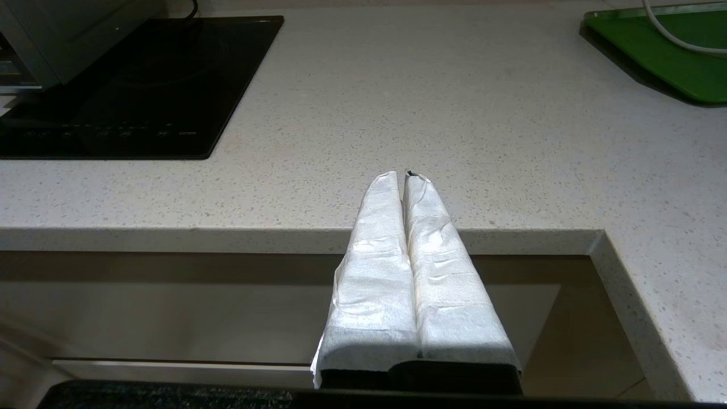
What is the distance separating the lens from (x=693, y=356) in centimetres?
26.6

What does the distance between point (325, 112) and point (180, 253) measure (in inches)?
9.62

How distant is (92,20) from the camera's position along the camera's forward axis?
538 mm

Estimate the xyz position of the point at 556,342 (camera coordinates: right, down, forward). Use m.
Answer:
(0.243, 0.177, 0.455)

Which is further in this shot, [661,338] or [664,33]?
[664,33]

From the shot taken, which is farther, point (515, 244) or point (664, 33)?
point (664, 33)

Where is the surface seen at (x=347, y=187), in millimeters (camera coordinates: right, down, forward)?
(-19, -17, 382)

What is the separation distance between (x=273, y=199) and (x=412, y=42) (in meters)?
0.404

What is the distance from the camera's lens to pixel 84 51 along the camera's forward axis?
52.6 centimetres

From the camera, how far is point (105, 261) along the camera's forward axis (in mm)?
392

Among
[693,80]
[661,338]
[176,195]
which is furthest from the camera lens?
[693,80]

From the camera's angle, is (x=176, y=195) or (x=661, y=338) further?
(x=176, y=195)

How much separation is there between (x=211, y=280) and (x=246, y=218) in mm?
108

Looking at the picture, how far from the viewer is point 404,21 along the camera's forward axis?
67.8cm

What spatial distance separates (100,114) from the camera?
47.6 cm

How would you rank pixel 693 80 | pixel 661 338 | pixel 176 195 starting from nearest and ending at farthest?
pixel 661 338, pixel 176 195, pixel 693 80

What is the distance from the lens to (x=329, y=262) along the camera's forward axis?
1.246ft

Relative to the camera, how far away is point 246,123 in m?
0.466

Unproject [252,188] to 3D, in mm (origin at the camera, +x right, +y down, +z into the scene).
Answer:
(-120, -16, 384)

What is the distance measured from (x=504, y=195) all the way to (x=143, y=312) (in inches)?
18.31

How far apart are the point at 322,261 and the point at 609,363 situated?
1.088 ft

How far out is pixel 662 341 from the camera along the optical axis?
0.275m

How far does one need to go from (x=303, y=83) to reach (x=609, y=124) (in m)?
0.414
